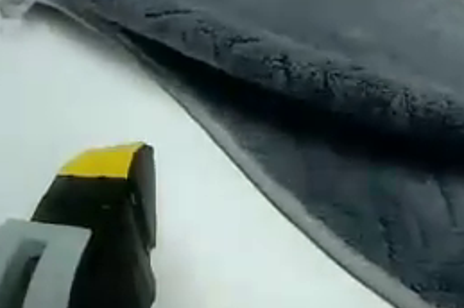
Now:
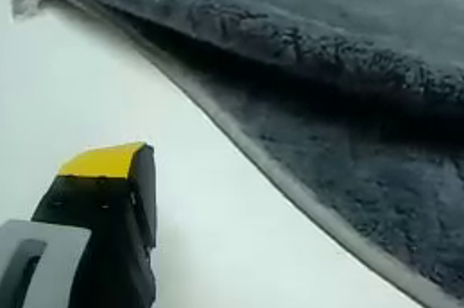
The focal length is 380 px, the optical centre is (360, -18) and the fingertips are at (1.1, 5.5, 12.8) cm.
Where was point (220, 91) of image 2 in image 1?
[216, 108]
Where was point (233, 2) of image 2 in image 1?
[226, 25]
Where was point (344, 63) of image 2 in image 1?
[332, 89]
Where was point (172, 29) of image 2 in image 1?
[168, 47]
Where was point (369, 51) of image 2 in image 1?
[357, 77]
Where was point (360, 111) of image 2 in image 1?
[349, 132]
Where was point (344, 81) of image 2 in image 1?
[333, 105]
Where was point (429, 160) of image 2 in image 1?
[414, 177]
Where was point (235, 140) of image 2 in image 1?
[230, 153]
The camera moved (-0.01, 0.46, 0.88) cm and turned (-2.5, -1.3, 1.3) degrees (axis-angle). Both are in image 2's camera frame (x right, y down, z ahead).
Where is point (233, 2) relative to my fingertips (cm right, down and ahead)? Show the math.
In image 1: (226, 25)
Lens distortion: small
With the camera's turn undone = (226, 25) rotated by (2.5, 1.3, -1.3) degrees = (237, 11)
Parallax in y = 11 - 2 = 9 px, too small to triangulate
Estimated depth ≈ 17.5 cm
Right of the camera ≈ -6.1 cm
Down from the camera ≈ 1.0 cm
From the fingertips = (right, down, depth) - fingertips = (-6.1, 1.0, 17.5) - (1.1, 5.5, 12.8) = (-7.2, -4.5, 4.7) cm
If I closed now, would that point be between the fingertips? no
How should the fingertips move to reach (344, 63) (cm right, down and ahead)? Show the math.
In image 1: (332, 89)
Lens distortion: small
With the camera's turn undone = (332, 89) rotated by (2.5, 1.3, -1.3) degrees = (343, 72)
Parallax in y = 72 - 63 = 9 px, too small to triangulate
Estimated depth ≈ 16.0 cm
Right of the camera = (x - centre x) * depth / focal length = (344 - 360) * 16.0 / 380 = -0.7 cm
Down from the camera = (y - centre y) * depth / focal length = (63 - (-18)) * 16.0 / 380 = 3.4 cm
From the fingertips = (right, down, depth) - fingertips = (-0.7, 3.4, 16.0) - (1.1, 5.5, 12.8) = (-1.8, -2.1, 3.2) cm
If I closed now, would that point be between the fingertips? no
